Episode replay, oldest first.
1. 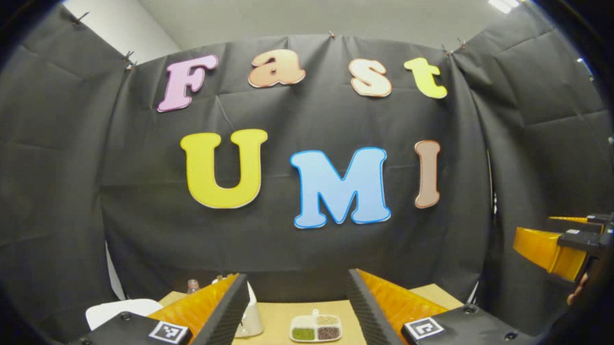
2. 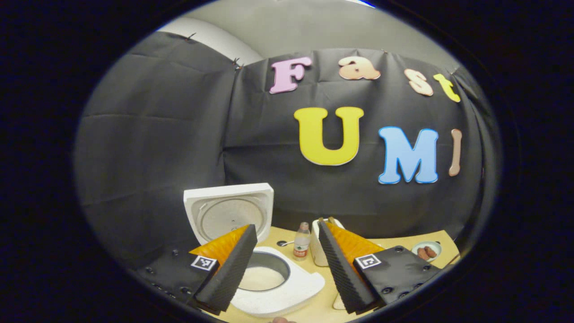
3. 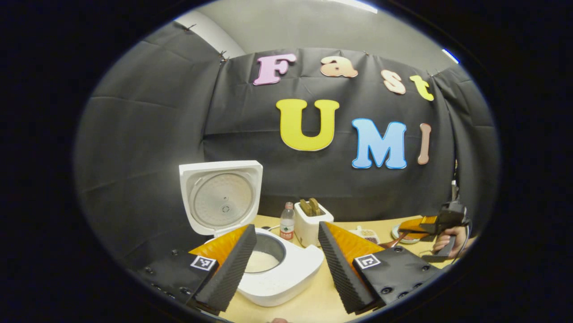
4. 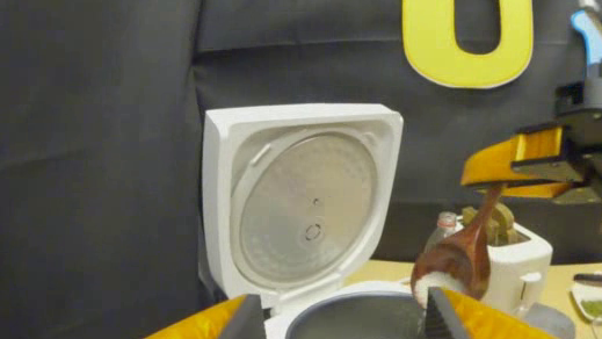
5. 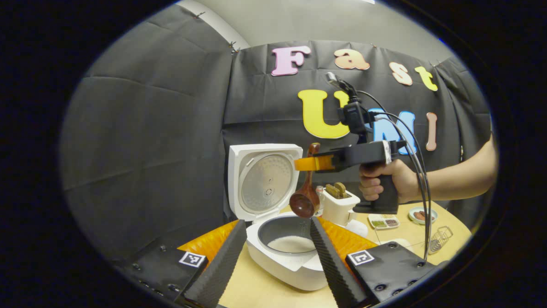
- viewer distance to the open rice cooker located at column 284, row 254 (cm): 28.2
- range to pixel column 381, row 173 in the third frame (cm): 71.1
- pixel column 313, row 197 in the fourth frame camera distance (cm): 41.2
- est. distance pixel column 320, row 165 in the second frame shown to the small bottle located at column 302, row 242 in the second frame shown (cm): 42.8
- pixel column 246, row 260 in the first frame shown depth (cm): 75.5
